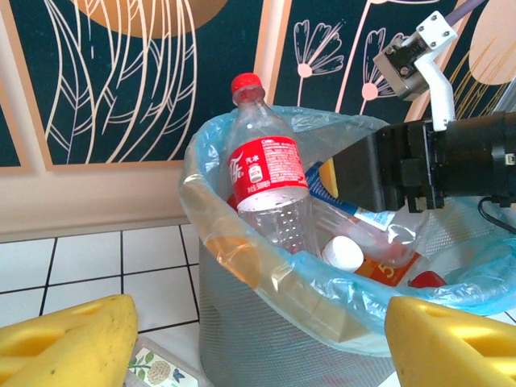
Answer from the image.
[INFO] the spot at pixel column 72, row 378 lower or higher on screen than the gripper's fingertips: Lower.
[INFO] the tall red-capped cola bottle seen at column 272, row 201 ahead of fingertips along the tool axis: 16 cm.
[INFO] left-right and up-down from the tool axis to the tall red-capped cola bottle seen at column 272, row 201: Right by 1 cm and down by 5 cm.
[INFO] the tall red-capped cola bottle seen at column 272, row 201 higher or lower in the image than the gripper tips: Higher.
